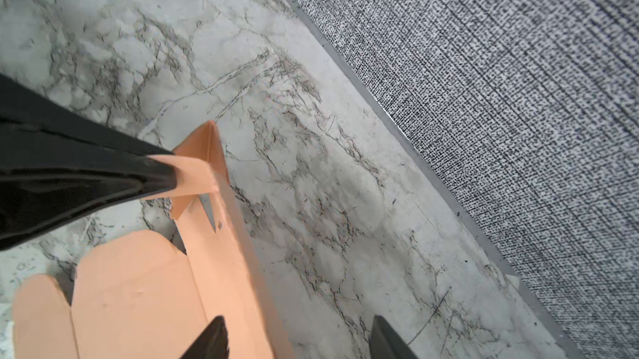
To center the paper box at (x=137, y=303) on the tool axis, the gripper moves 14.8 cm to the left and 9.5 cm down.
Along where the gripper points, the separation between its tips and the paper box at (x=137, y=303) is 9.4 cm.
